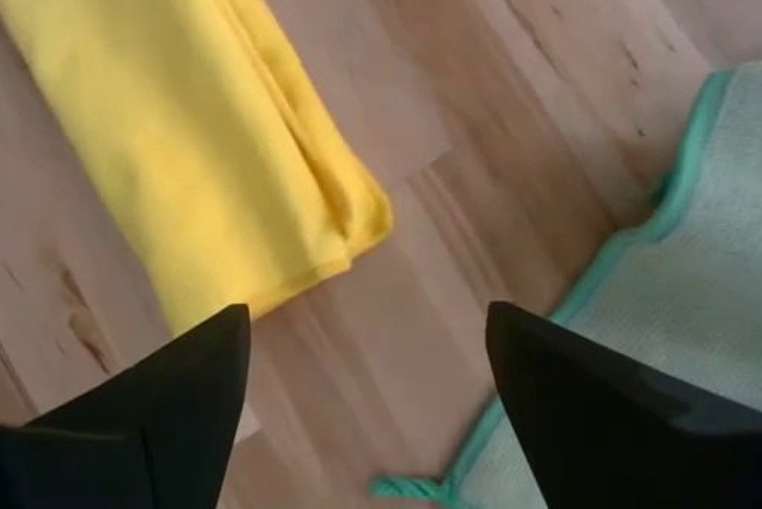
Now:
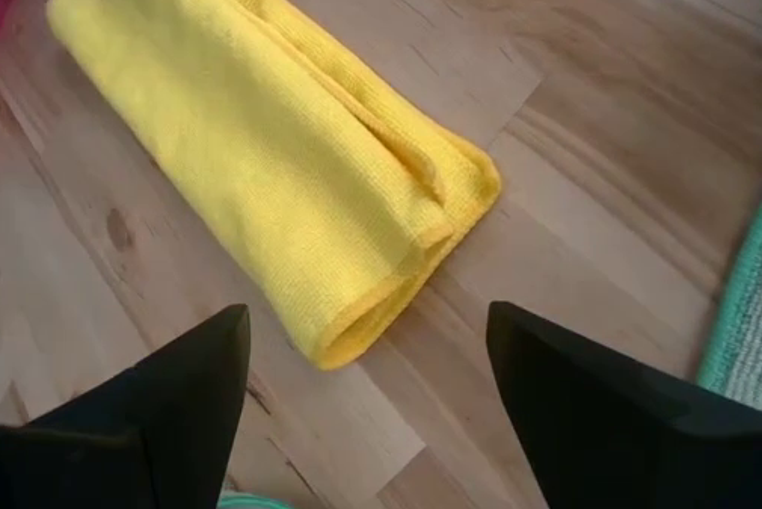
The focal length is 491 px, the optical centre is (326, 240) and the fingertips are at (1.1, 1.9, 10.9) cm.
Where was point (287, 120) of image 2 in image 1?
[216, 100]
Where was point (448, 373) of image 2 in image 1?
[299, 372]
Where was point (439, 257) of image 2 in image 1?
[323, 278]
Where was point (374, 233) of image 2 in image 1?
[277, 245]
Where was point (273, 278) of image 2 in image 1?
[161, 255]
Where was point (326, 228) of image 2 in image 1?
[228, 224]
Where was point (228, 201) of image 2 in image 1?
[122, 156]
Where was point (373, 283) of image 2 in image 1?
[262, 288]
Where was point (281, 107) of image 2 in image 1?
[214, 86]
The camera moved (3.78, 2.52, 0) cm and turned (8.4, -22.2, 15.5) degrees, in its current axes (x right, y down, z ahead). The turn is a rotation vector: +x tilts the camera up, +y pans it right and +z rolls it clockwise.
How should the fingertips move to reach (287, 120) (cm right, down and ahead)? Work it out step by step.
In image 1: (216, 100)
Lens distortion: small
With the camera's turn undone = (216, 100) rotated by (-8.4, 22.2, -15.5) degrees = (385, 185)
Shift in x = 385 - 287 = 98 px
Pixels from centre = 385 - 326 = 59 px
Depth = (focal length * move right - pixels from centre * move ahead) / shift = (491 * 3.78 - 59 * 0) / 98 = (1855.98 - 0) / 98 = 1855.98 / 98 = 18.9 cm
Right of the camera = (x - centre x) * depth / focal length = (287 - 326) * 18.9 / 491 = -1.5 cm
Down from the camera = (y - centre y) * depth / focal length = (120 - 240) * 18.9 / 491 = -4.6 cm
Offset = (right, down, depth) - fingertips = (-1.5, -4.6, 18.9) - (1.1, 1.9, 10.9) = (-2.6, -6.5, 8.0) cm
Between the fingers? no
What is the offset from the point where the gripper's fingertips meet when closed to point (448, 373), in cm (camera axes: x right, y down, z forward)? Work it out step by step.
In image 1: (299, 372)
Lens distortion: small
With the camera's turn undone = (299, 372) rotated by (-8.4, 22.2, -15.5) degrees = (551, 441)
Shift in x = 551 - 448 = 103 px
Pixels from centre = 551 - 326 = 225 px
Depth = (focal length * move right - pixels from centre * move ahead) / shift = (491 * 3.78 - 225 * 0) / 103 = (1855.98 - 0) / 103 = 1855.98 / 103 = 18.0 cm
Right of the camera = (x - centre x) * depth / focal length = (448 - 326) * 18.0 / 491 = 4.5 cm
Down from the camera = (y - centre y) * depth / focal length = (373 - 240) * 18.0 / 491 = 4.9 cm
Offset = (right, down, depth) - fingertips = (4.5, 4.9, 18.0) - (1.1, 1.9, 10.9) = (3.4, 3.0, 7.1) cm
Between the fingers? no
